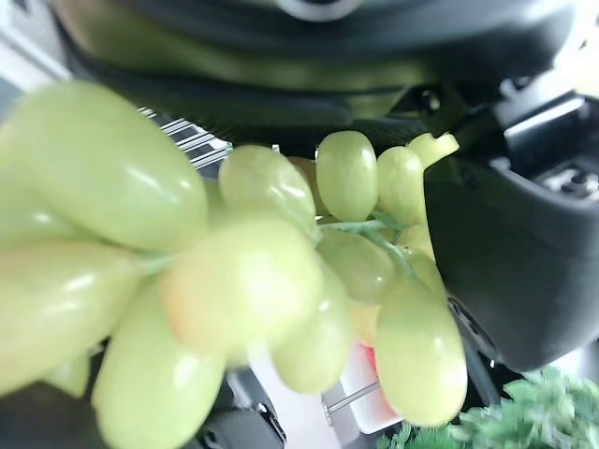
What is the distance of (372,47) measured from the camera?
0.05 meters

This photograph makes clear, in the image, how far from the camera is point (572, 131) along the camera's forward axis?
0.176 feet

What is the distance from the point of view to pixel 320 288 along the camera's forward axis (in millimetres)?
66

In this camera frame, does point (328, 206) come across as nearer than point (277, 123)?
No

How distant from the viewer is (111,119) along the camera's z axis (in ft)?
0.16

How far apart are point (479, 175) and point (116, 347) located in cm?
8.2

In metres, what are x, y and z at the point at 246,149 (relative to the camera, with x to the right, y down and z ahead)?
(-0.018, -0.023, 0.077)

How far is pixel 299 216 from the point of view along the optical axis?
7.7cm

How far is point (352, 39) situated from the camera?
0.150 feet

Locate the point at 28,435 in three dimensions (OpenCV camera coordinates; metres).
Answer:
(-0.076, 0.054, 0.072)

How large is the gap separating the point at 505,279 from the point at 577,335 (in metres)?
0.02

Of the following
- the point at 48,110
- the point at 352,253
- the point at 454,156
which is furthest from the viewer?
the point at 352,253

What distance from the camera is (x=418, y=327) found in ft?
0.25

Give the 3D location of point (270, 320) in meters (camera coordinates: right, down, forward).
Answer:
(-0.009, 0.017, 0.057)

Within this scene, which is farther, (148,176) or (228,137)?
(228,137)

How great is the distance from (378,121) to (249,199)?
0.05 m

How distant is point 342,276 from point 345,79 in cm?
5.1

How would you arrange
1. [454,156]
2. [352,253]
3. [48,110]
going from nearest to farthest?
[48,110] → [454,156] → [352,253]

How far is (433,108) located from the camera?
59 millimetres

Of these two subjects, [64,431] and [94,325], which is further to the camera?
[64,431]

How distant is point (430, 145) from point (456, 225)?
0.04 metres

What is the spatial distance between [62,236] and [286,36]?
0.173 ft

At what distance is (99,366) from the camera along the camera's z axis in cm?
8.3
